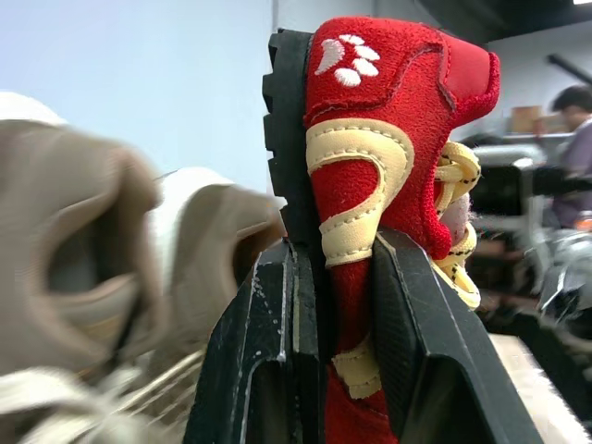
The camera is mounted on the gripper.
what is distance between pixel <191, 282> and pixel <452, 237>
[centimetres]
19.3
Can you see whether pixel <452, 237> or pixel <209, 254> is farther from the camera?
pixel <209, 254>
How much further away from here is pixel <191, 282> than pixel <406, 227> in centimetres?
16.1
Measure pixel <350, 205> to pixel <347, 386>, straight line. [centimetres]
4.4
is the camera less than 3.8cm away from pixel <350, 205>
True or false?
false
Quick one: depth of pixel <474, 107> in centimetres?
8.9
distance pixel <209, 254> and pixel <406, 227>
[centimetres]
18.9
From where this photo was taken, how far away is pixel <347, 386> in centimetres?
8.7
